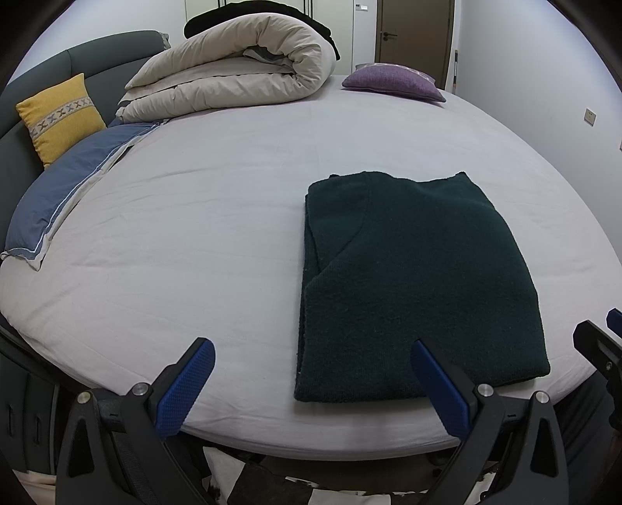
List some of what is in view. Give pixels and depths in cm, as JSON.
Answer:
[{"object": "bed", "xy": [194, 233], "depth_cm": 26.6}, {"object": "folded sweater", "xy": [408, 280], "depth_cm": 17.4}]

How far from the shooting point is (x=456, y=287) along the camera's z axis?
0.547ft

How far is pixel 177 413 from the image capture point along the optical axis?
0.215 ft

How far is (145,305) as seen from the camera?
202 mm

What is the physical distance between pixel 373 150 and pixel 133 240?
16.63 inches

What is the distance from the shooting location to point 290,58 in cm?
54.6

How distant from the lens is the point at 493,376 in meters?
0.126

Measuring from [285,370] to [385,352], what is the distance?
7.6 cm

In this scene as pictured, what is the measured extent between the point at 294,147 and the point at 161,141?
424 millimetres

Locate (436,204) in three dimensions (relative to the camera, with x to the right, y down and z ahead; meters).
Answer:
(0.131, -0.061, 0.223)

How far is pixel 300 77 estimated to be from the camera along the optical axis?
0.553 metres

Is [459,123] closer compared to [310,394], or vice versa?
[310,394]

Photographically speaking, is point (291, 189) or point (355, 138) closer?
point (291, 189)

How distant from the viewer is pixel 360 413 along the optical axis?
0.145 metres

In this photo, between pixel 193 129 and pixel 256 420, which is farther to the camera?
pixel 193 129

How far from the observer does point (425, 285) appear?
0.559ft

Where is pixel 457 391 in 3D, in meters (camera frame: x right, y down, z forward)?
(0.053, 0.048, 0.067)

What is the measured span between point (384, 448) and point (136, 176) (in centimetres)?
60.5
